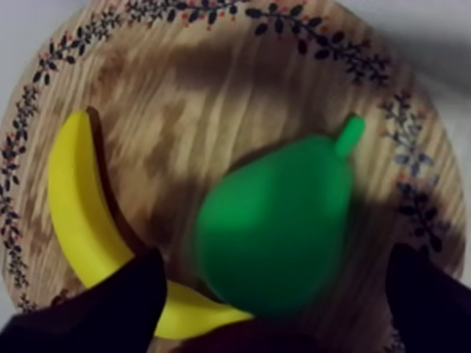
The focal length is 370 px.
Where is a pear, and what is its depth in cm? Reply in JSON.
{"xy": [274, 226], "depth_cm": 13.4}
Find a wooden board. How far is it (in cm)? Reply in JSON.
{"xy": [228, 85], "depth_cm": 18.1}
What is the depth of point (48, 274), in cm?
20.3
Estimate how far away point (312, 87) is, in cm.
17.2
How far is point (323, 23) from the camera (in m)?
0.166
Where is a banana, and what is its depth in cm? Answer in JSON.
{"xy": [77, 217], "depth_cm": 16.3}
